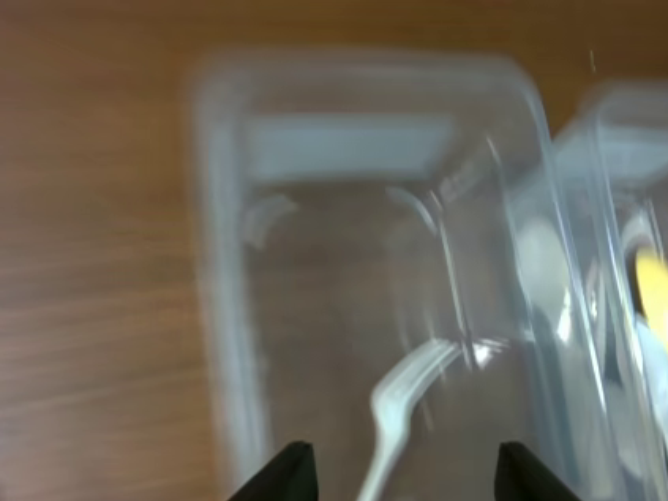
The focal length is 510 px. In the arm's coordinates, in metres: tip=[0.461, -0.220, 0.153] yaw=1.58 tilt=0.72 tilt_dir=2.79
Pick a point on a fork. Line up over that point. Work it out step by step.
Fork: pixel (386, 419)
Spot straight below the gripper: (309, 420)
Offset right in the image ≈ 0.039 m
Offset up in the image ≈ 0.001 m
Image right, in the arm's axes = (cos(yaw), sin(yaw)) = (cos(1.58), sin(1.58)) = (-0.009, 1.000)
Image up, in the arm's axes = (-sin(yaw), cos(yaw)) = (-1.000, -0.009)
Move = offset right × image right + offset up × image up = 0.039 × (-0.009, 1.000) + 0.001 × (-1.000, -0.009) = (-0.001, 0.039) m
Target = tip + move = (0.461, -0.220) + (-0.001, 0.039) = (0.460, -0.181) m
Distance to move = √((-0.001)² + 0.039²) = 0.039 m
Lined up before moving (within 0.02 m)? 0.039 ≥ 0.02, so no
